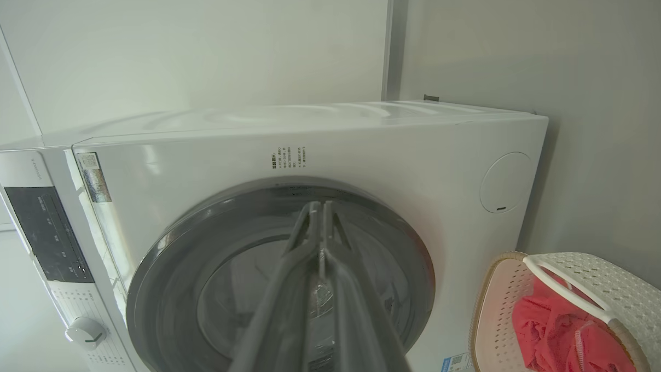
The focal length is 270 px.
### What distance separates the basket at (494, 314) from the camera in cm?
45.4cm

### i need the depth for pixel (214, 233)
I need it in cm.
36.4cm

### I'm checking: pixel (446, 81) further than 200cm from the camera? Write 1 for yes and 0 for no.
0

### Check which of pixel (621, 232) and pixel (477, 15) is farther from the camera.
pixel (477, 15)

### what is distance of pixel (312, 28) to the camera
I need it in cm.
83.7cm

### Depth of pixel (265, 93) from the viewer in cm?
87.3cm

### How far away does pixel (146, 109) sit from the point where this was shot in cm?
82.7cm

### I'd like to know the distance between pixel (312, 28) and the basket at (494, 314). I need it in cm.
86.8cm

